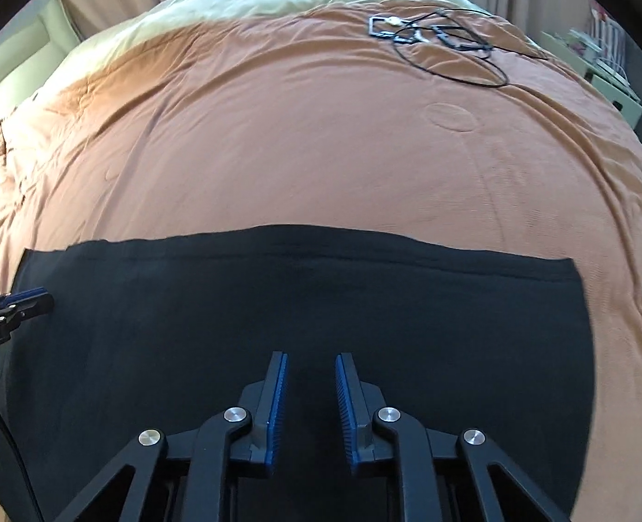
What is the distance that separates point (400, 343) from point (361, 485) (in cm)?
6.9

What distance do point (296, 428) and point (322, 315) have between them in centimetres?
5.6

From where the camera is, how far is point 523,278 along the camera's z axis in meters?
0.138

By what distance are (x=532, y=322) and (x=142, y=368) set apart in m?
0.224

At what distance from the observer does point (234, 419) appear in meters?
0.071

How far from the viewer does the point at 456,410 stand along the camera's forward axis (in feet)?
0.357

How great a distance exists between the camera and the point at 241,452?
62mm

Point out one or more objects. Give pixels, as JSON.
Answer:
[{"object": "pale cream cover", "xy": [268, 2]}, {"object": "orange bedspread", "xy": [315, 159]}]

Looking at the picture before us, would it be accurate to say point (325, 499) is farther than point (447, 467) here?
Yes

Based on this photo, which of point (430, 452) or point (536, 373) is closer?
point (430, 452)

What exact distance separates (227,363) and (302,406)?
4.6cm

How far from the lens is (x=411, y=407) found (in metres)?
0.114

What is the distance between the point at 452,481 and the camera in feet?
0.188

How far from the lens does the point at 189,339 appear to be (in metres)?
0.150

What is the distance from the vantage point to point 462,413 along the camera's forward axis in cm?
10.7

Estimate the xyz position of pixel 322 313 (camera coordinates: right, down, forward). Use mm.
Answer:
(1, 26, 144)

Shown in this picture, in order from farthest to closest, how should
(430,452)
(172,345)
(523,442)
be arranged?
(172,345)
(523,442)
(430,452)

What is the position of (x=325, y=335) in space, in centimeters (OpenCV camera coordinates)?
(0.2, 3.6, 13.7)
